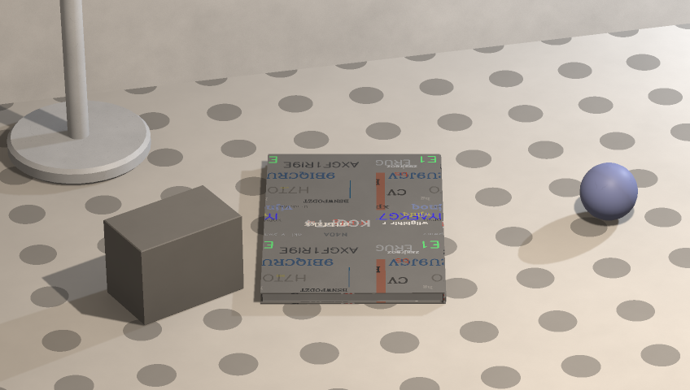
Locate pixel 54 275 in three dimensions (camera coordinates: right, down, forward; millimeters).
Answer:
(-210, 58, 2263)

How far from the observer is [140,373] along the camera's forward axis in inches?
84.94

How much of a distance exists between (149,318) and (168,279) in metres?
0.031

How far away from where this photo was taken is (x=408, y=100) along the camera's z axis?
2.477 metres

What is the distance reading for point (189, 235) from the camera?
219.4 cm

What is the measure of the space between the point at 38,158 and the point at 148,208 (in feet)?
0.599

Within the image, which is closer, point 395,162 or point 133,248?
point 133,248

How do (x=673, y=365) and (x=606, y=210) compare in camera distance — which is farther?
(x=606, y=210)

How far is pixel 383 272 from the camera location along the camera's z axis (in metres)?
2.246

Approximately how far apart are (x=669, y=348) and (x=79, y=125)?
1.655 feet

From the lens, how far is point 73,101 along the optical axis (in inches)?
93.81

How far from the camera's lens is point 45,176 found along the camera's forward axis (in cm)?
236.8

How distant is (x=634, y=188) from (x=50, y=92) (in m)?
0.712

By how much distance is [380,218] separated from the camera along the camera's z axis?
230.8cm

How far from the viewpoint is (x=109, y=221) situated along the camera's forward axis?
86.96 inches

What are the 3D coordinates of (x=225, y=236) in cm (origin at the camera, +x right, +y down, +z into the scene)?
(-8.4, 3.0, 221.4)
